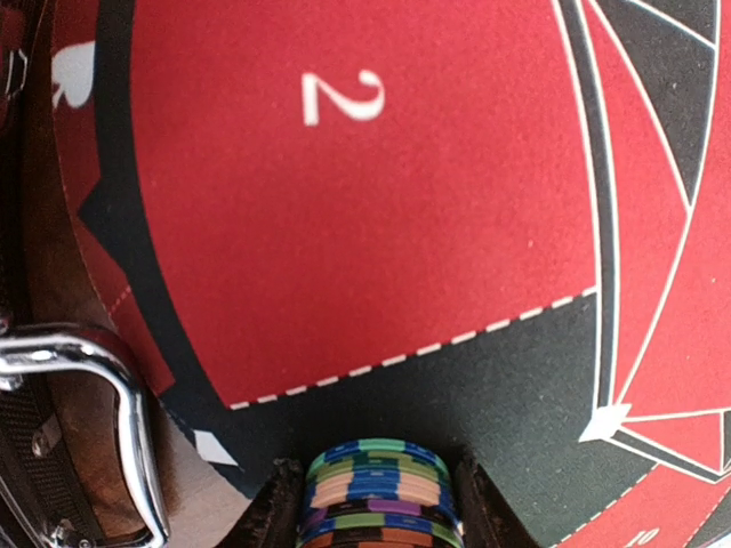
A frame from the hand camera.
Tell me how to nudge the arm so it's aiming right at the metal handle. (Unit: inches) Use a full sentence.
For the TCP to aim directly at the metal handle, the required in-plane correction is 2.6 inches left and 2.0 inches up.
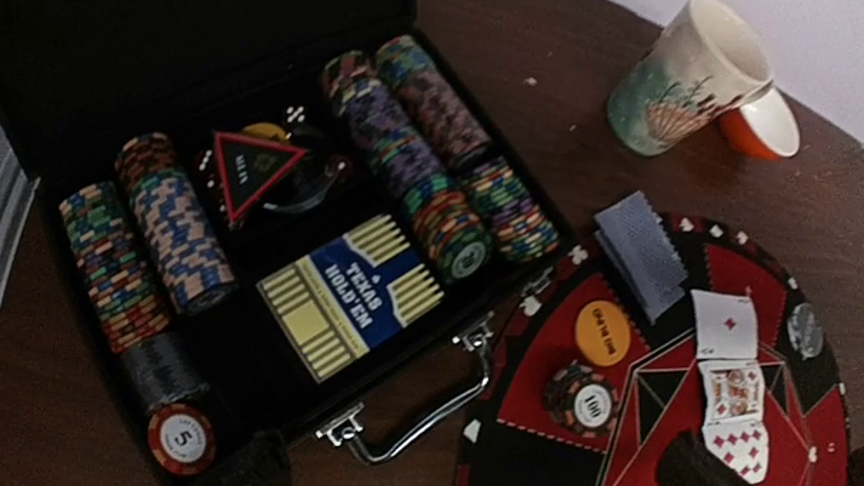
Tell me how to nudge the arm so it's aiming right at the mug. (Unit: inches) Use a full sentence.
For the TCP to aim directly at the mug, the required in-plane correction is 6.7 inches right and 2.3 inches up.
